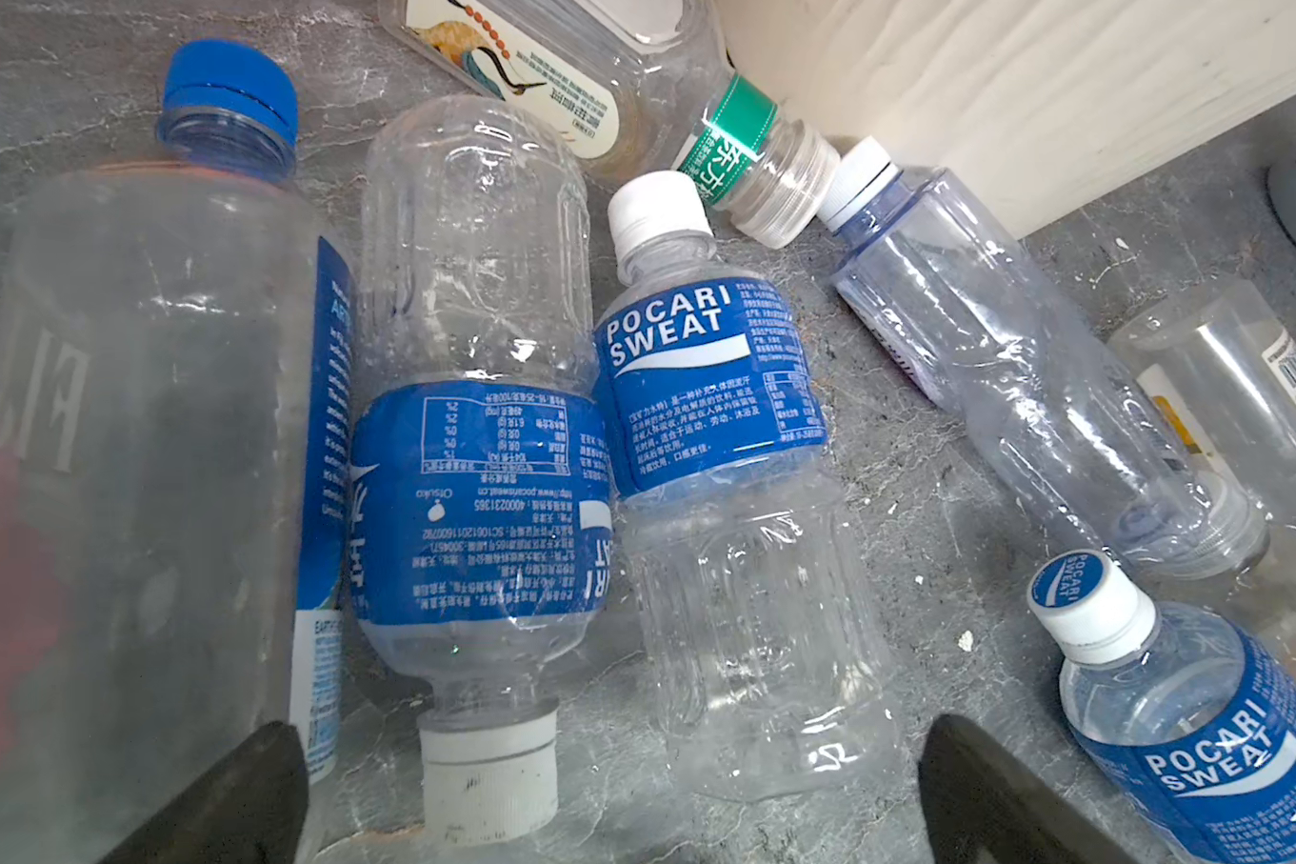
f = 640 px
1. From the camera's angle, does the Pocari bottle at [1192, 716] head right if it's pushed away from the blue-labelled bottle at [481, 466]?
yes
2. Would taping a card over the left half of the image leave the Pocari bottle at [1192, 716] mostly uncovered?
yes
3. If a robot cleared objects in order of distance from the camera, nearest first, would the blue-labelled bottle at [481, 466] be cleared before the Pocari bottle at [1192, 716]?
yes
